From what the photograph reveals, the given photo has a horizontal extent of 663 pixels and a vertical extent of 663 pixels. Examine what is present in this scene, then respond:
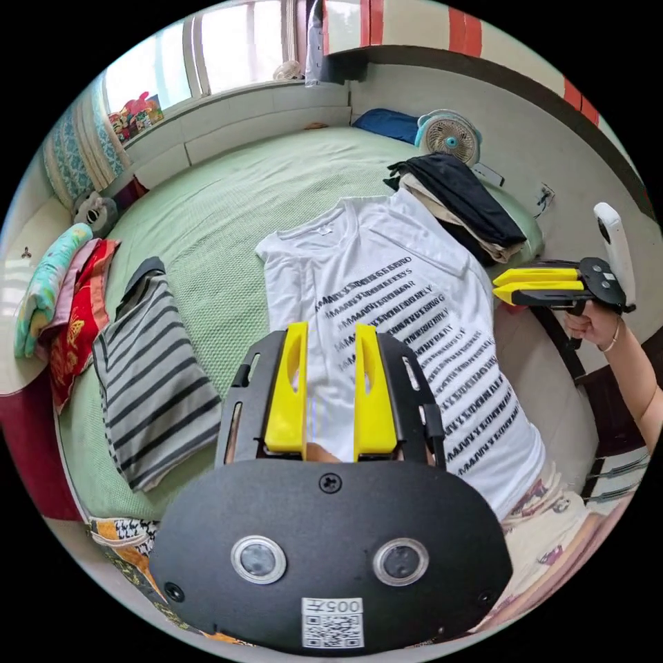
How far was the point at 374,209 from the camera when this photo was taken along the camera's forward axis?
0.48m

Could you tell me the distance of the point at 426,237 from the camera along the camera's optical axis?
0.42 m

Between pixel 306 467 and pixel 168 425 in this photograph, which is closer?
pixel 306 467

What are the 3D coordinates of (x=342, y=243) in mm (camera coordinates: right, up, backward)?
(20, 214, -423)

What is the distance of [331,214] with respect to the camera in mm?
471

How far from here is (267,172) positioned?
0.64 metres

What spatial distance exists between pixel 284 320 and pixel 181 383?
0.708 feet

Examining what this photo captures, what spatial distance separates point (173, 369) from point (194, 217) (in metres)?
0.59

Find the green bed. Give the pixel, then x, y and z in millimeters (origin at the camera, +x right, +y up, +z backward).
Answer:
(221, 201), at (-410, 489, -537)

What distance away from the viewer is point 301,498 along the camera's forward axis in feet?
0.14

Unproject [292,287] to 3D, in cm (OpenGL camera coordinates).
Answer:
(-8.3, 9.6, -38.0)

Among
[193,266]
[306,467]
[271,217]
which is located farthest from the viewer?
[271,217]

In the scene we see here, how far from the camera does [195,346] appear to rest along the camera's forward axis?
0.33 metres

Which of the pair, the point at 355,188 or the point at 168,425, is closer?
the point at 168,425

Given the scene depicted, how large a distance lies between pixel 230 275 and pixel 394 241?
393mm

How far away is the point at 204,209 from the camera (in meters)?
0.52

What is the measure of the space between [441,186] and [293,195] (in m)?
0.44

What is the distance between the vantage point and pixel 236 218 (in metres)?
0.48

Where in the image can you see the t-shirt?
(387,324)
